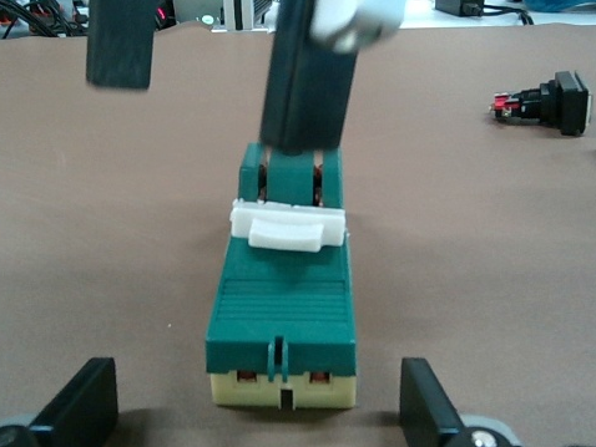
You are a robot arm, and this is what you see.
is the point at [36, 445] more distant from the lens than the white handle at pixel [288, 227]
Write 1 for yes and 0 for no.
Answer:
0
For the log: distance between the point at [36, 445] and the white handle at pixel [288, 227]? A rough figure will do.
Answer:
Best guess: 9 centimetres.
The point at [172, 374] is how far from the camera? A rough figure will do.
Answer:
16 centimetres or so.
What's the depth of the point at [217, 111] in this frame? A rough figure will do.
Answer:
39 centimetres, roughly.
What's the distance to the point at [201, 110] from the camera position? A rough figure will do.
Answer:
39 centimetres or so.
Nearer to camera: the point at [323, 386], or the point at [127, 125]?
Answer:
Closer: the point at [323, 386]
